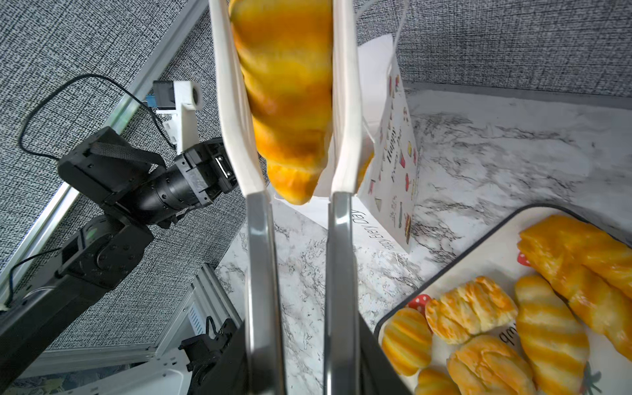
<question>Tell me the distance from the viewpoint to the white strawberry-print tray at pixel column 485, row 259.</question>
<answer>around 13.9 in</answer>
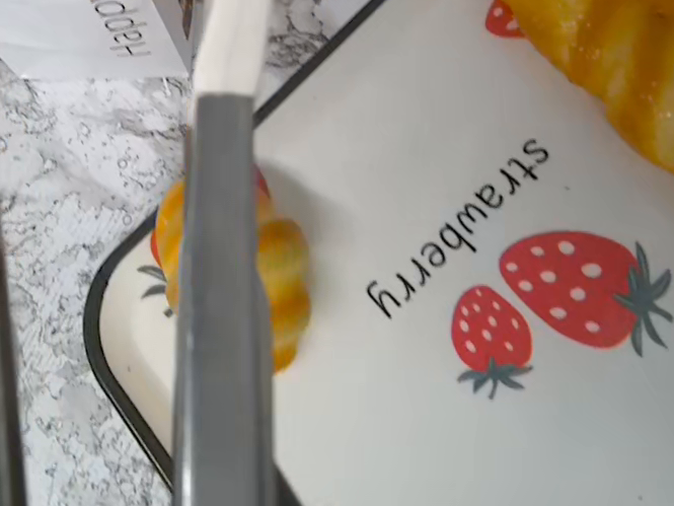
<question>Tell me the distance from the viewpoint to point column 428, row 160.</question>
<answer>around 14.6 in</answer>
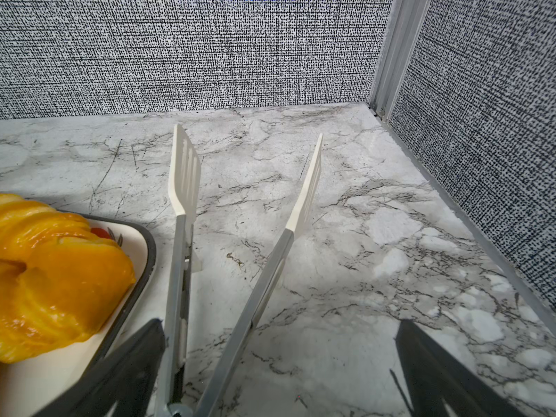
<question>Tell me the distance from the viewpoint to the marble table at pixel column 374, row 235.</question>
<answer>around 8.9 in</answer>
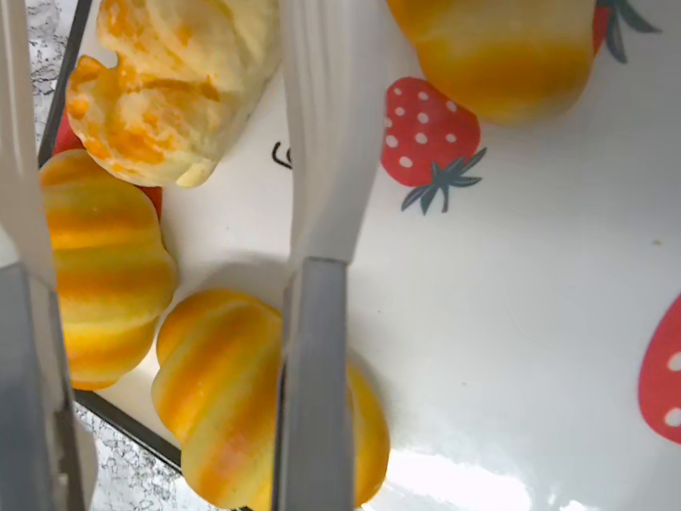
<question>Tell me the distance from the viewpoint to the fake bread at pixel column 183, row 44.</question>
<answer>around 6.1 in</answer>
